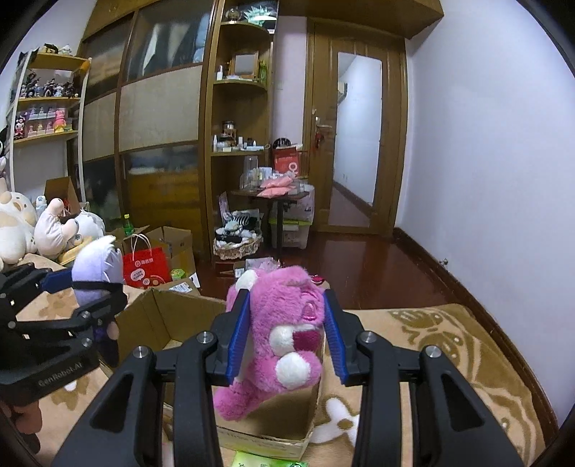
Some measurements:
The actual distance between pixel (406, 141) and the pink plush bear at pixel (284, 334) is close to 211.0 centimetres.
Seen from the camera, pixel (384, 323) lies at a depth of 35.4 centimetres.
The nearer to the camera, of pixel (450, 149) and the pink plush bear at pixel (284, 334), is the pink plush bear at pixel (284, 334).
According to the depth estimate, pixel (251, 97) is 123.0 centimetres from the camera.
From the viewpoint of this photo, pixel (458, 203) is 110.1 centimetres away.
